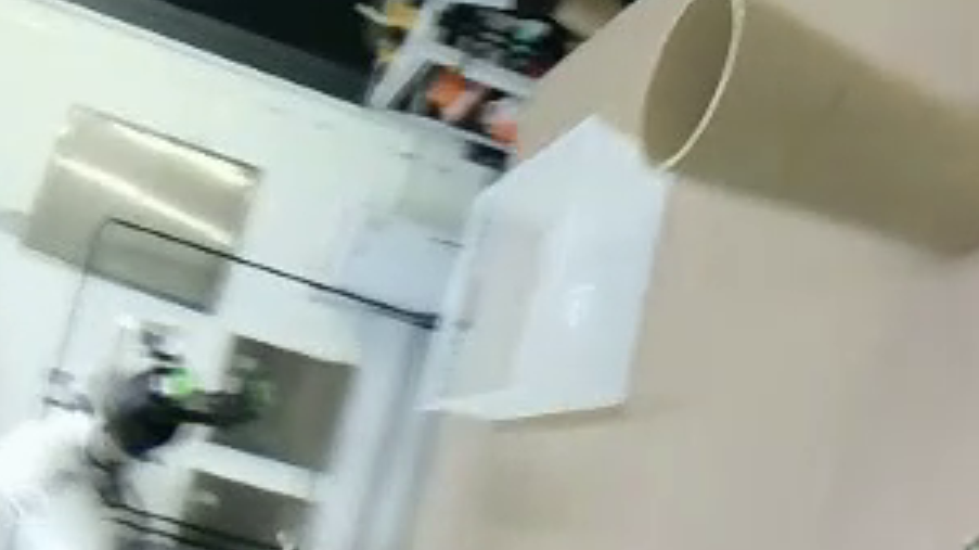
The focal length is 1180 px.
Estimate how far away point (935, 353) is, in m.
0.540
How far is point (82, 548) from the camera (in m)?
1.139
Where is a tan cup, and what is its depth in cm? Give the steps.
Location: (762, 105)
Edges: (806, 205), (857, 54)
Size in pixels = sqrt((857 - 806)^2 + (205 - 54)^2) = 159 px
Physical size ≈ 6.8 cm
Depth = focal length * physical size / size in pixels = 1180 * 6.8 / 159 = 50.5 cm
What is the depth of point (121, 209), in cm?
412.7
